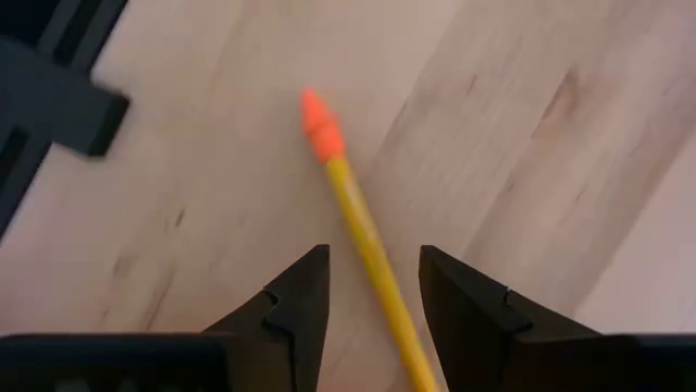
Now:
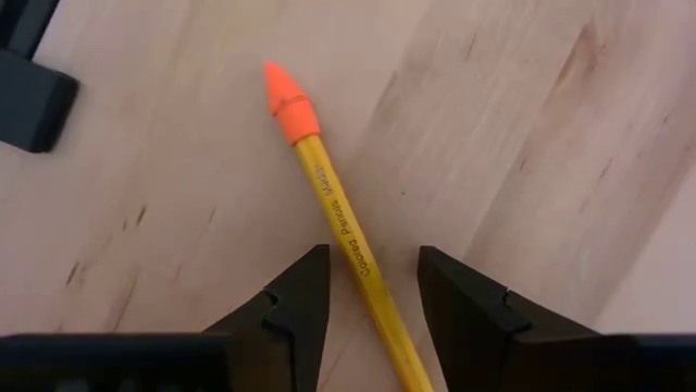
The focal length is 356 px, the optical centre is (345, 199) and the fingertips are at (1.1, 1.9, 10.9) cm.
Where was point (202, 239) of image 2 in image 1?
[233, 238]
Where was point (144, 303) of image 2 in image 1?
[179, 294]
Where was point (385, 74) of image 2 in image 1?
[398, 102]
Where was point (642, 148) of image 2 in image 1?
[610, 178]
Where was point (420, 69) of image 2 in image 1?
[428, 99]
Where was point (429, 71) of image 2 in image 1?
[436, 102]
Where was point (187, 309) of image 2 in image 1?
[216, 300]
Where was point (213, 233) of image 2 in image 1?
[243, 234]
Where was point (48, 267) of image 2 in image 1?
[97, 260]
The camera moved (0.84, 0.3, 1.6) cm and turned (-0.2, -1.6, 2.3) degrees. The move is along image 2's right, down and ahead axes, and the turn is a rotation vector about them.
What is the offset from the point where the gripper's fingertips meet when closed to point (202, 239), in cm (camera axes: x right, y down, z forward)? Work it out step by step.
Match in image 1: (233, 238)
Lens distortion: small
Without the rotation = (233, 238) rotated by (0.2, 1.6, -2.3) degrees = (245, 241)
Shift in x = 245 - 202 = 43 px
Pixels from centre = 245 - 345 = -100 px
Depth = (focal length * move right - pixels from centre * move ahead) / shift = (356 * 0.84 - (-100) * 1.6) / 43 = (299.04 - (-160)) / 43 = 459.04 / 43 = 10.7 cm
Right of the camera = (x - centre x) * depth / focal length = (202 - 345) * 10.7 / 356 = -4.3 cm
Down from the camera = (y - centre y) * depth / focal length = (239 - 199) * 10.7 / 356 = 1.2 cm
Offset = (right, down, depth) - fingertips = (-4.3, 1.2, 10.7) - (1.1, 1.9, 10.9) = (-5.4, -0.7, -0.2) cm
Is that point where the fingertips would close? no
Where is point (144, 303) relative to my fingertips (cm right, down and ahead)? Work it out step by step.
Match in image 1: (179, 294)
Lens distortion: small
Without the rotation = (179, 294) rotated by (0.2, 1.6, -2.3) degrees = (195, 298)
Shift in x = 195 - 144 = 51 px
Pixels from centre = 195 - 345 = -150 px
Depth = (focal length * move right - pixels from centre * move ahead) / shift = (356 * 0.84 - (-150) * 1.6) / 51 = (299.04 - (-240)) / 51 = 539.04 / 51 = 10.6 cm
Right of the camera = (x - centre x) * depth / focal length = (144 - 345) * 10.6 / 356 = -6.0 cm
Down from the camera = (y - centre y) * depth / focal length = (303 - 199) * 10.6 / 356 = 3.1 cm
Offset = (right, down, depth) - fingertips = (-6.0, 3.1, 10.6) - (1.1, 1.9, 10.9) = (-7.1, 1.2, -0.3) cm
Is that point where the fingertips would close? no
